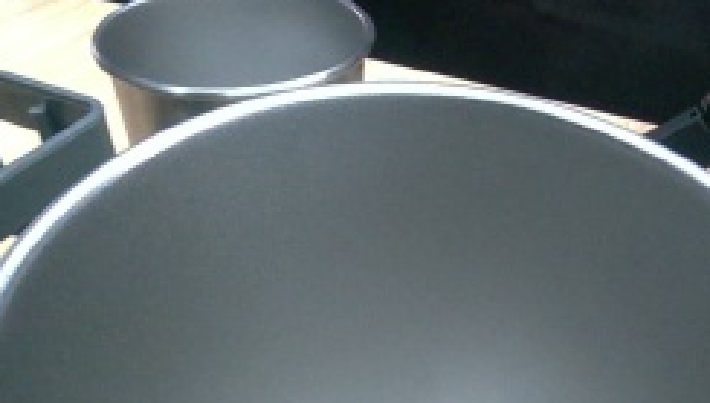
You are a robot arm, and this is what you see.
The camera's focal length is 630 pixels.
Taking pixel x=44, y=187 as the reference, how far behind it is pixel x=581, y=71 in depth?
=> Approx. 1.016 metres.
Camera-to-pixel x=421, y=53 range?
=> Approx. 1.256 metres.
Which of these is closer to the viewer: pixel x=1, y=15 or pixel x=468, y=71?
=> Pixel x=1, y=15.
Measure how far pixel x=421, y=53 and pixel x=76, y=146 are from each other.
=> Approx. 1.198 metres.
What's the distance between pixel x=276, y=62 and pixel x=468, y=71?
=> Approx. 1.046 metres.
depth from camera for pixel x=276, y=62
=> Approx. 0.225 metres.
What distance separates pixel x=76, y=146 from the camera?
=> Approx. 0.103 metres.
